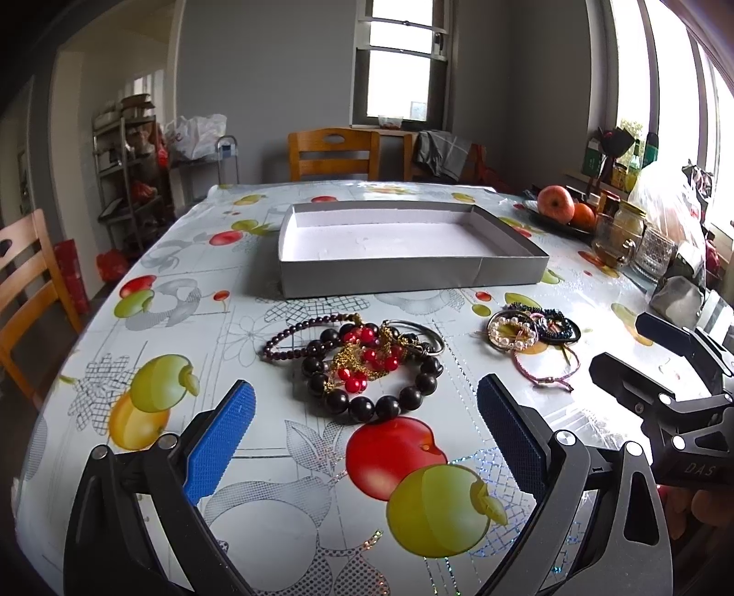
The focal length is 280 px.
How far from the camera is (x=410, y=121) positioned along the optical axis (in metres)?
1.29

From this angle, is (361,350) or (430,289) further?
(430,289)

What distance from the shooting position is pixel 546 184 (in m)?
1.07

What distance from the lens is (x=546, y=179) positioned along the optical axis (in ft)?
3.51

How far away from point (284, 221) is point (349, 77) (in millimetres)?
1262

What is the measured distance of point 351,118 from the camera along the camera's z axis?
1.21 m

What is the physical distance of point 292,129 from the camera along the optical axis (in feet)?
3.86

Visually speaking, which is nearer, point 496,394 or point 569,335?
point 496,394

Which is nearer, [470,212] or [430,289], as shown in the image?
[430,289]

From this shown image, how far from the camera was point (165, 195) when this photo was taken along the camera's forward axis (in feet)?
6.95

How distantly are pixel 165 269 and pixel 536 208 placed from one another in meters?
0.72

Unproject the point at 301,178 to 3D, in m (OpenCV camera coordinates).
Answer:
(-0.308, -0.582, 1.206)

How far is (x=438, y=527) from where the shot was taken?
0.10 meters

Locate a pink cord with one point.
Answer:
(543, 380)

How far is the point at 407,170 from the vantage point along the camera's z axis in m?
1.23

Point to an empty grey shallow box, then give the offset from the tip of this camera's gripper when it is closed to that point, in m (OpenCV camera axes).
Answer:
(408, 271), offset (0.038, -0.064, 0.123)

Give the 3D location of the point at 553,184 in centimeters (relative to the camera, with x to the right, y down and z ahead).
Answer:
(87.1, -55.3, 102.2)

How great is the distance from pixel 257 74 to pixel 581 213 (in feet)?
4.75

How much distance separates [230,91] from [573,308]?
1.57 m
